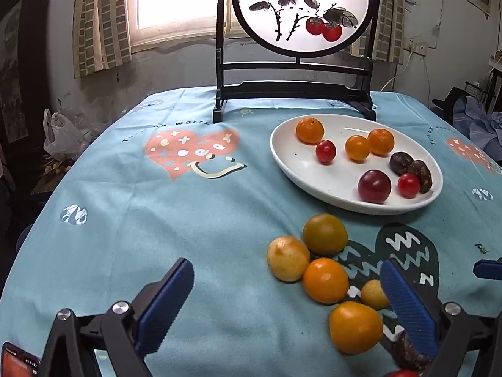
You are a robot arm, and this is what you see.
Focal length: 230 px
What's the straight distance from the red tomato seen at (409, 186) over to the white oval plate seen at (333, 182)? Give it in cm. A rough figure will do. Answer: 10 centimetres
In the real world, how wide is the yellow fruit seen at (286, 253)? Give it in cm. A rough figure will do. Answer: 3 centimetres
I want to know how far the yellow fruit seen at (286, 253) is from the camera. Give it in cm. A rough figure will do. Answer: 18 centimetres
